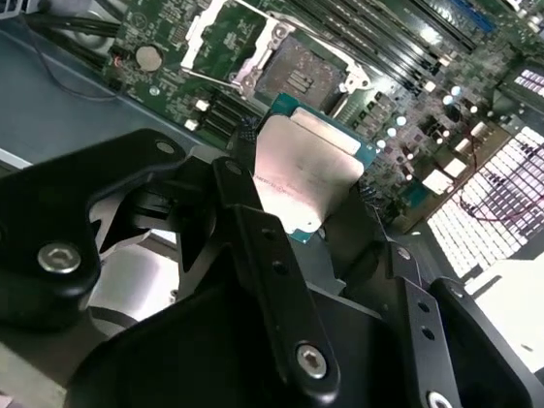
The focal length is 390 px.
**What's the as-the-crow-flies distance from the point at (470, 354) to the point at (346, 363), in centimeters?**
approximately 4.2 centimeters

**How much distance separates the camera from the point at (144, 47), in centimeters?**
approximately 30.1 centimeters

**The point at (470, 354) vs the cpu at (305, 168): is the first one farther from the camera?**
no

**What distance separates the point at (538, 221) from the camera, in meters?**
approximately 0.247 meters

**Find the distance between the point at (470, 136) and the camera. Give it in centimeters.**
approximately 33.4 centimeters

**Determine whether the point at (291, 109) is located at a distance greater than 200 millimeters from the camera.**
no

